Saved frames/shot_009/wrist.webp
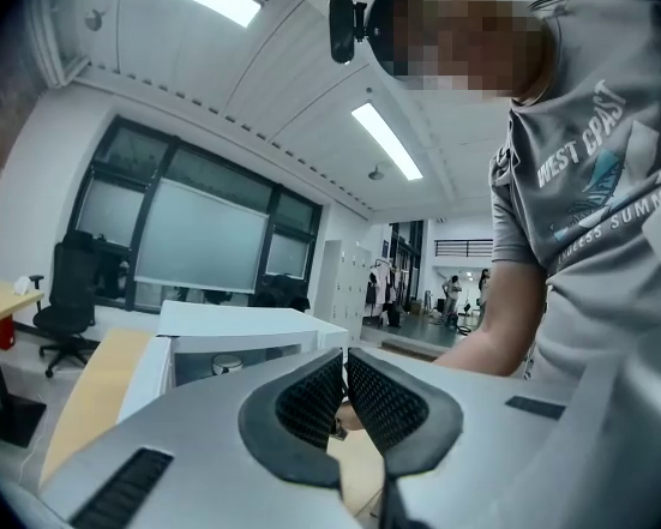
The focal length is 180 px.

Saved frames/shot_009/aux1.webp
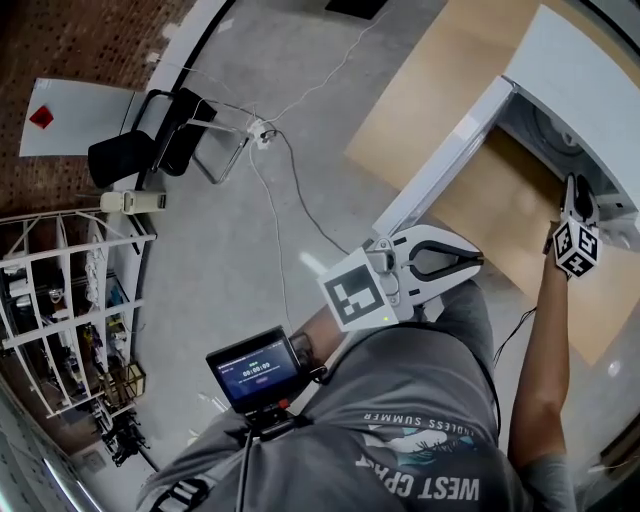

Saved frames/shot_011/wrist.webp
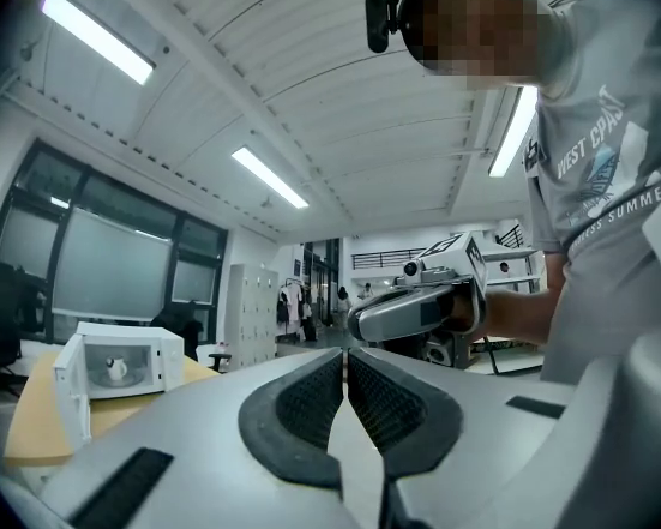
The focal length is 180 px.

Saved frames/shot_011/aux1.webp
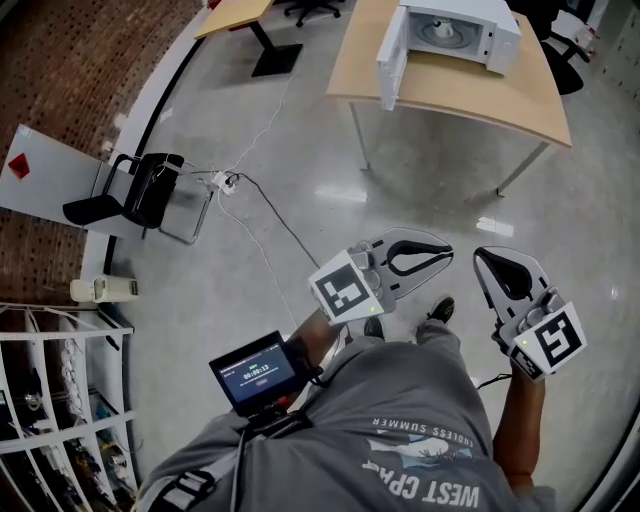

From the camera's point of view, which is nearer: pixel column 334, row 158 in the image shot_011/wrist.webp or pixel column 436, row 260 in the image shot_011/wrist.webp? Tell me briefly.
Pixel column 436, row 260 in the image shot_011/wrist.webp is closer.

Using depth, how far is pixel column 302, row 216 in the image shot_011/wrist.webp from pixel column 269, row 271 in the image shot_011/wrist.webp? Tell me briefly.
Approximately 1.32m.

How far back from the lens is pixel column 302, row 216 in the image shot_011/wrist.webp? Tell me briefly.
Pixel column 302, row 216 in the image shot_011/wrist.webp sits about 3.70m away.

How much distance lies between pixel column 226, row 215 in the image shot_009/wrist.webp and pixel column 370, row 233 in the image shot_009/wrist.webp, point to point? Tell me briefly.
Estimated: 3.05m.

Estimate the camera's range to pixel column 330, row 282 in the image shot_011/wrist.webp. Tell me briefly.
It's 5.50m away.

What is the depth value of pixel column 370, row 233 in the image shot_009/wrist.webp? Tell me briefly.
4.24m or so.

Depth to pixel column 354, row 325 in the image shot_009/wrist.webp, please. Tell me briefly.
I'd estimate 3.35m.

